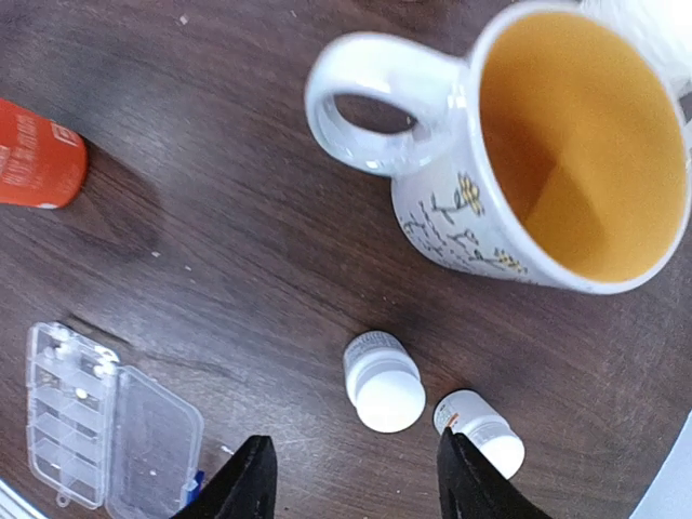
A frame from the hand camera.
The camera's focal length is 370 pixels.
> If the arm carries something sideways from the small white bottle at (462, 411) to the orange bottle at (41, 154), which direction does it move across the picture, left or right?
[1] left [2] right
1
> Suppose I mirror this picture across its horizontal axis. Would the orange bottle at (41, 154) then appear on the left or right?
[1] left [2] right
1
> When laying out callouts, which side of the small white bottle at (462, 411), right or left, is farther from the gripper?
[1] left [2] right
2
